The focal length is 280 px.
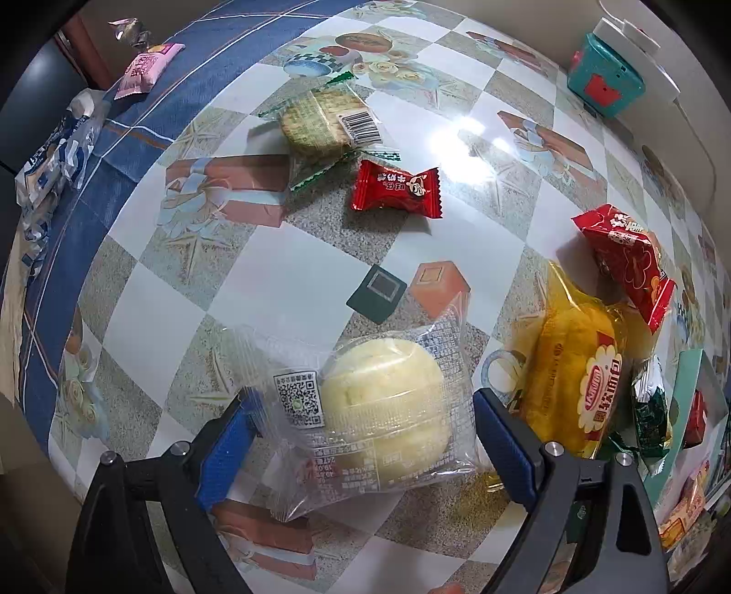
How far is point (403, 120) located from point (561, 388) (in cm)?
17.7

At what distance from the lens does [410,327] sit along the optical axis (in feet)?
0.433

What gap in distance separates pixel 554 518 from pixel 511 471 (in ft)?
0.100

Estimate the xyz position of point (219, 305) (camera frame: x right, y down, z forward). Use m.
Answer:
(-0.073, -0.004, 0.129)

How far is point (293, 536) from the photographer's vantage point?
4.46 inches

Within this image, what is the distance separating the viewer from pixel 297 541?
0.113 m

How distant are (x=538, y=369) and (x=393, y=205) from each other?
0.359ft

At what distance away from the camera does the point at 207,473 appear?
0.063 m

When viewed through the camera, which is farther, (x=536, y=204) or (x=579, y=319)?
(x=536, y=204)

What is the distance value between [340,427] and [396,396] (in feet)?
0.073

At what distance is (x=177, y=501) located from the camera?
48mm

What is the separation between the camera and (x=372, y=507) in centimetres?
11.8

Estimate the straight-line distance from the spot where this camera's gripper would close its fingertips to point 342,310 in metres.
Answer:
0.038

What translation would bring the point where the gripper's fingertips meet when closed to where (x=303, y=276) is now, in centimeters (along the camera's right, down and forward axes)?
(-2.9, -5.3, 0.2)

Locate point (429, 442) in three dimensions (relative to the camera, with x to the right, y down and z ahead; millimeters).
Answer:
(24, 46, 93)

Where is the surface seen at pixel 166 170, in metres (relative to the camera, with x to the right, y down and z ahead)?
(-0.136, -0.099, 0.139)

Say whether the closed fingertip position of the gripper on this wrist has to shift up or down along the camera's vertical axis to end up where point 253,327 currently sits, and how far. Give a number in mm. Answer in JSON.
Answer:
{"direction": "up", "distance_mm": 28}

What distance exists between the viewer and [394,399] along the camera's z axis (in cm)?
9.2

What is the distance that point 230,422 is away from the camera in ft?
0.287

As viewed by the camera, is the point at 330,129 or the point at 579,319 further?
the point at 330,129

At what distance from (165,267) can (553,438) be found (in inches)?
8.62

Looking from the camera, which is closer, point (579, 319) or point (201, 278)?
point (579, 319)

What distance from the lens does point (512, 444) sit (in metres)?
0.074

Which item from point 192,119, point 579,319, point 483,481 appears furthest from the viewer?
point 192,119

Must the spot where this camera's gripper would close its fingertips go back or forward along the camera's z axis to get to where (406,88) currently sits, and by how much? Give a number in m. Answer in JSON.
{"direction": "forward", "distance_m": 0.025}

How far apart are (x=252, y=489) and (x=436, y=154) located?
0.706 ft

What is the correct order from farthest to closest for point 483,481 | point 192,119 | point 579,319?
1. point 192,119
2. point 483,481
3. point 579,319
